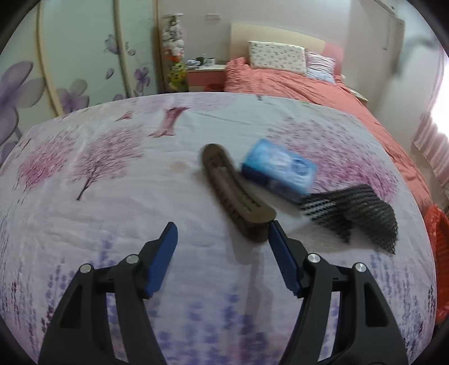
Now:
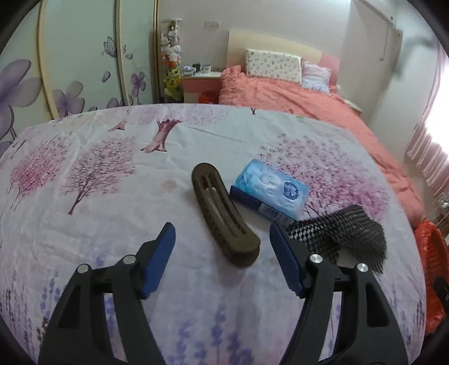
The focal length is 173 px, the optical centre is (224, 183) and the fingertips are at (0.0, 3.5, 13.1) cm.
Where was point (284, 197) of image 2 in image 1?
[294, 174]
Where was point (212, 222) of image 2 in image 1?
[225, 199]
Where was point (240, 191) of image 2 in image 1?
[250, 168]
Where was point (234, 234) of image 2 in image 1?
[248, 209]
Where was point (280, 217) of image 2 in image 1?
[291, 192]
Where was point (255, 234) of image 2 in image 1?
[270, 207]
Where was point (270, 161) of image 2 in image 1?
[278, 142]
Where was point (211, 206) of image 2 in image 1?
[222, 184]
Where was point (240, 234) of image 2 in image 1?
[254, 208]
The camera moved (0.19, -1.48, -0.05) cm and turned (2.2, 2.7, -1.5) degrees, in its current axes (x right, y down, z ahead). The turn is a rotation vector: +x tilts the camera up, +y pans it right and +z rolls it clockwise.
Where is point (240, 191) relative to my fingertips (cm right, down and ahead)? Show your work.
In image 1: (250, 168)
Lens distortion: small
Corrected for the turn = (250, 168) rotated by (-2.2, -2.7, 1.5) degrees = (242, 175)
Disparity in y = 175 - 191 = -16 px
Pixels from centre = 175 - 183 = -8 px
Depth = (focal length * move down - pixels from centre * move ahead) / disparity = (173 * (-1.48) - (-8) * (-0.05)) / (-16) = (-256.04 - 0.4) / (-16) = -256.44 / (-16) = 16.0 cm
Right of the camera = (x - centre x) * depth / focal length = (240 - 224) * 16.0 / 173 = 1.5 cm
Down from the camera = (y - centre y) * depth / focal length = (191 - 183) * 16.0 / 173 = 0.7 cm
From the fingertips = (right, down, depth) - fingertips = (1.5, 0.7, 16.0) - (0.0, 3.5, 13.1) = (1.5, -2.8, 2.9) cm
Would the fingertips close on that exact spot? no
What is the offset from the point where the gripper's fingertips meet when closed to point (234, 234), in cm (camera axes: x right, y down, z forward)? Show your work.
In image 1: (248, 209)
Lens distortion: too large to triangulate
Depth ~ 13.7 cm
Right of the camera ~ 0.9 cm
Down from the camera ~ 4.2 cm
From the fingertips = (right, down, depth) - fingertips = (0.9, 4.2, 13.7) - (0.0, 3.5, 13.1) = (0.9, 0.7, 0.6) cm
Would the fingertips close on that exact spot? yes
